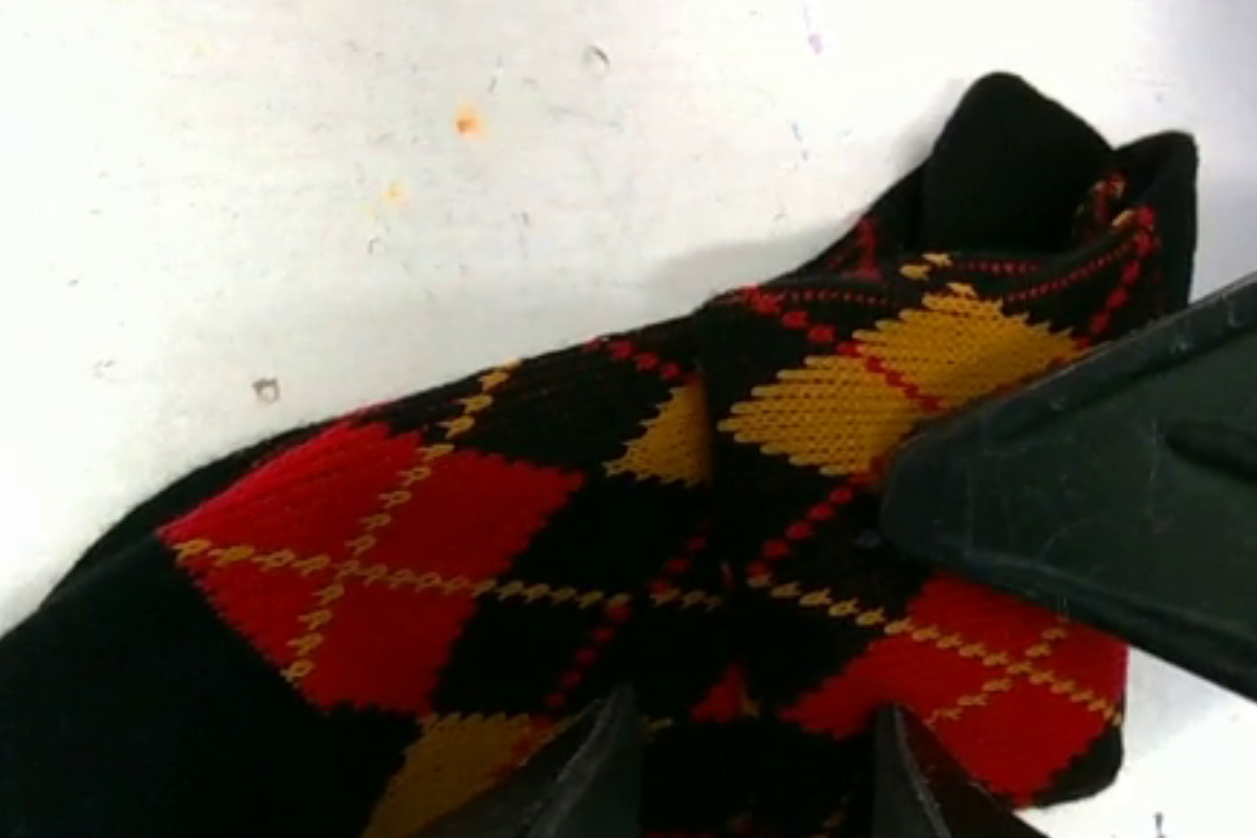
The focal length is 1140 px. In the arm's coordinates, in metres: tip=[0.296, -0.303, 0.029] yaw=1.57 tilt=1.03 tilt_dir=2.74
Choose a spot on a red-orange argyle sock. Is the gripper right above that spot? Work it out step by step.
Red-orange argyle sock: pixel (327, 640)
Spot straight below the gripper: (757, 725)
Gap right in the image ≈ -0.052 m
Gap up in the image ≈ 0.010 m
Image right, in the arm's axes = (cos(yaw), sin(yaw)) = (cos(1.57), sin(1.57)) = (0.001, 1.000)
Image up, in the arm's axes = (-sin(yaw), cos(yaw)) = (-1.000, 0.001)
Move = gap right × image right + gap up × image up = -0.052 × (0.001, 1.000) + 0.010 × (-1.000, 0.001) = (-0.010, -0.052) m
New position = tip + move = (0.296, -0.303) + (-0.010, -0.052) = (0.286, -0.355) m
Length of the move = √((-0.010)² + (-0.052)²) = 0.053 m
Lined up (within 0.02 m)? 0.053 ≥ 0.02, so no
